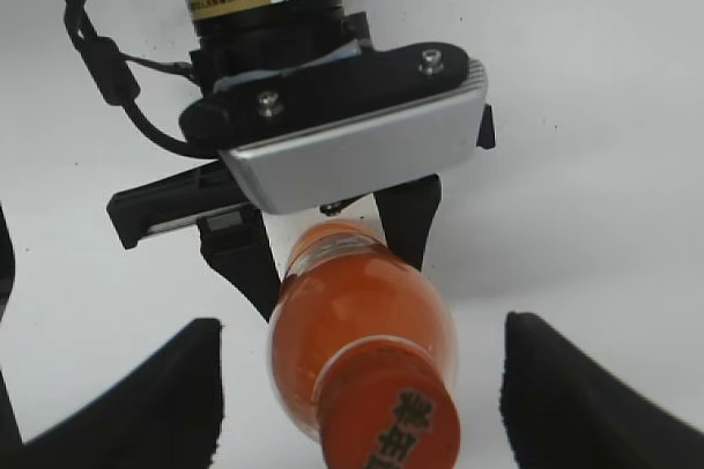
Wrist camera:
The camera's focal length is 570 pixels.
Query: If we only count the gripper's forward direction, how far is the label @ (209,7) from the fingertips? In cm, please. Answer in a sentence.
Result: The forward offset of the label @ (209,7) from the gripper's fingertips along the gripper's axis is 11.1 centimetres.
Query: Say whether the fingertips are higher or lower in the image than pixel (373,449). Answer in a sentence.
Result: In the image, the fingertips appear higher than pixel (373,449).
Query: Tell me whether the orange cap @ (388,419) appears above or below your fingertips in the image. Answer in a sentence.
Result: In the image, the orange cap @ (388,419) is below the fingertips.
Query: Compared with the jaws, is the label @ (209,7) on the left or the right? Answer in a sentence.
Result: For alignment with the label @ (209,7), the direction of travel is left.
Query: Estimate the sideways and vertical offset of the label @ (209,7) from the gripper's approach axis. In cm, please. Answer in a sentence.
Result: To line the gripper up with the label @ (209,7) in its own frame, it should move 5.1 centimetres left and 6.6 centimetres up.
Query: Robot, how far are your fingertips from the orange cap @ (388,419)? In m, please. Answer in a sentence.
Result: The Euclidean distance from the gripper fingertips to the orange cap @ (388,419) is 0.013 metres.
